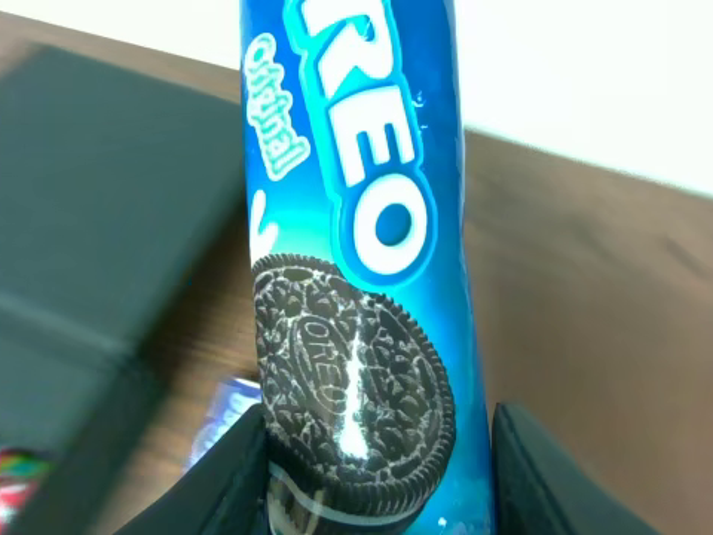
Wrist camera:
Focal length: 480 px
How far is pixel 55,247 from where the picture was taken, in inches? Seen from the camera, pixel 55,247 lies at a depth of 10.7 in.
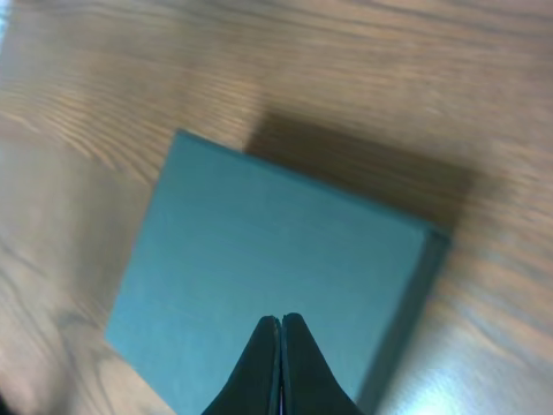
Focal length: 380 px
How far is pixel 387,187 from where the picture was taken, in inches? Seen from the camera, pixel 387,187 lies at a depth of 11.0 in.
